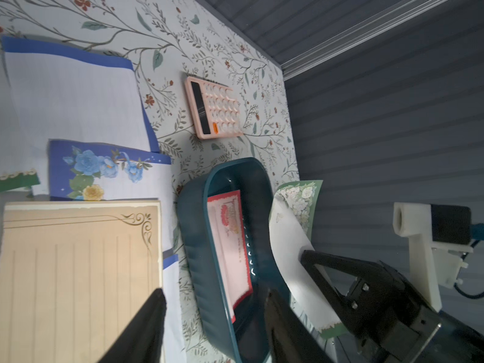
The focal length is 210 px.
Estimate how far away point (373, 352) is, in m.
0.182
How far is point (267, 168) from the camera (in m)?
0.479
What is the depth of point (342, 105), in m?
0.619
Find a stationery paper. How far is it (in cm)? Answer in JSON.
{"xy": [79, 273], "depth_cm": 17.6}
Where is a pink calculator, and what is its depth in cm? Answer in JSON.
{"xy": [213, 103], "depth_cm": 33.1}
